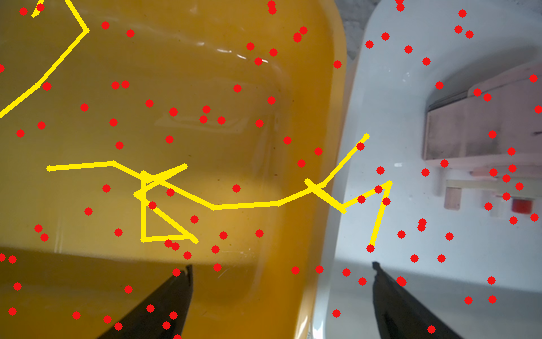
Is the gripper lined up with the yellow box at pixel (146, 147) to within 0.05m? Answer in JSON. {"answer": false}
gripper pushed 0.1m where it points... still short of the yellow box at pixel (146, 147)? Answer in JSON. {"answer": false}
